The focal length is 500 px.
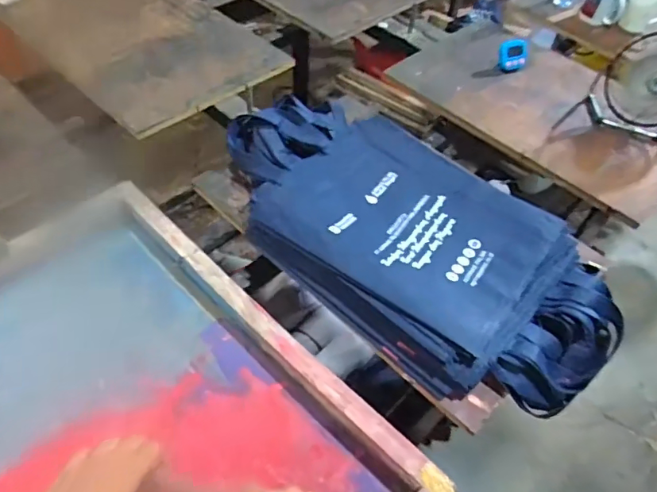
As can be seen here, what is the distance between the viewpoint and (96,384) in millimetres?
650

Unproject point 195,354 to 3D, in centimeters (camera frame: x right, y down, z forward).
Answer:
(-17.8, 14.5, 67.2)

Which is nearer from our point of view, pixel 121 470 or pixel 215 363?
pixel 121 470

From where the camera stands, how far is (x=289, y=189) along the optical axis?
31.70 inches

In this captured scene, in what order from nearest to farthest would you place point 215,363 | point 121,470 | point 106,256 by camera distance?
point 121,470, point 215,363, point 106,256

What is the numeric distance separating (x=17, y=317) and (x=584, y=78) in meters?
1.211

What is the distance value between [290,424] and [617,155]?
2.891 feet

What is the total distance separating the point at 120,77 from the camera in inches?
40.93

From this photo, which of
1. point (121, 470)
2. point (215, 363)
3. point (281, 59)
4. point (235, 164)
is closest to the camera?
point (121, 470)

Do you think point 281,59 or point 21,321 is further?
point 281,59

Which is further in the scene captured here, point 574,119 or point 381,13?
point 381,13

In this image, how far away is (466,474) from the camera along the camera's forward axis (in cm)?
135.6

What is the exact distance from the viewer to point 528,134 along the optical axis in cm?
100.8

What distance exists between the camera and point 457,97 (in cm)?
104.8

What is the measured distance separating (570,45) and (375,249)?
3.263 feet

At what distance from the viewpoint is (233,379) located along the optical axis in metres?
0.651

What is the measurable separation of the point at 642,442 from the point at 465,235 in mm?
1304

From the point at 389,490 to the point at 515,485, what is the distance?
1005mm

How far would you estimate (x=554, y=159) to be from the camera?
0.996 m

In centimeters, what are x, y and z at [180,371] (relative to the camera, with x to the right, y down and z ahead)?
(-19.2, 16.4, 65.5)

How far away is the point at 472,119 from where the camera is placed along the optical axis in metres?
1.033

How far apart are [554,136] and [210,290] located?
747 mm

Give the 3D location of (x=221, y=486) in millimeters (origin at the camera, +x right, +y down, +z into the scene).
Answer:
(-123, 278, 577)
